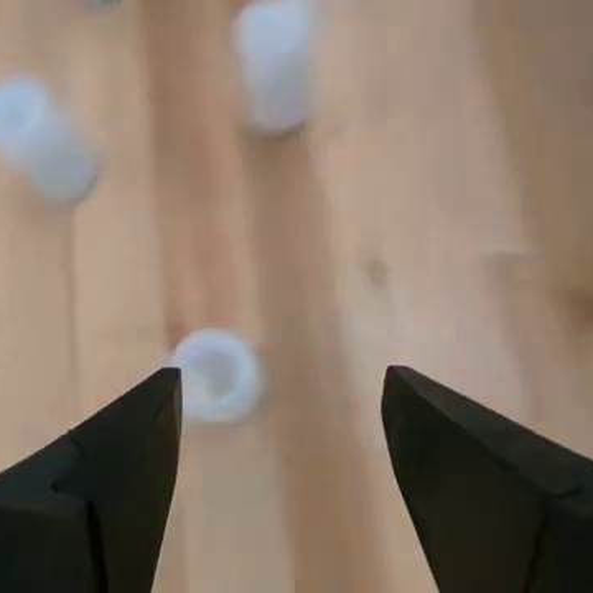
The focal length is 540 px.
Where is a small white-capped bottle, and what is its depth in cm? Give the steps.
Location: (214, 371)
Edges: (206, 328), (231, 422)
Apparent size = √((231 − 206)² + (422 − 328)²) = 97 px
Real size ≈ 4.4 cm
Depth = focal length × real size ÷ apparent size = 540 × 4.4 ÷ 97 = 24.5 cm
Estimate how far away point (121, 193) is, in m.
0.272
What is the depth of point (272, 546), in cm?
22.6
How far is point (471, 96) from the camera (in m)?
0.267
